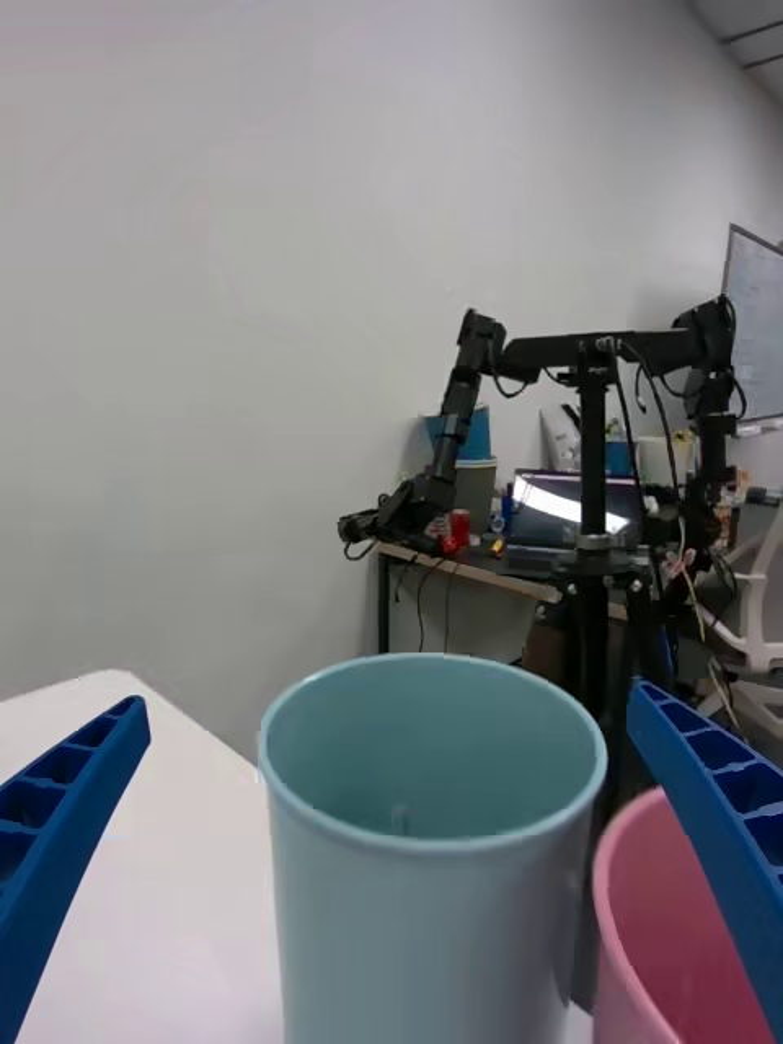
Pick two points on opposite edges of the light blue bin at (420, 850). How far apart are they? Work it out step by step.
Real span ~ 13.4 cm
Edges: (273, 849), (584, 849)
Apparent span = 584 - 273 = 311 px
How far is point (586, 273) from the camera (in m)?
2.55
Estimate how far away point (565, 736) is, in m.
0.33
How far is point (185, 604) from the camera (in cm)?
150.8
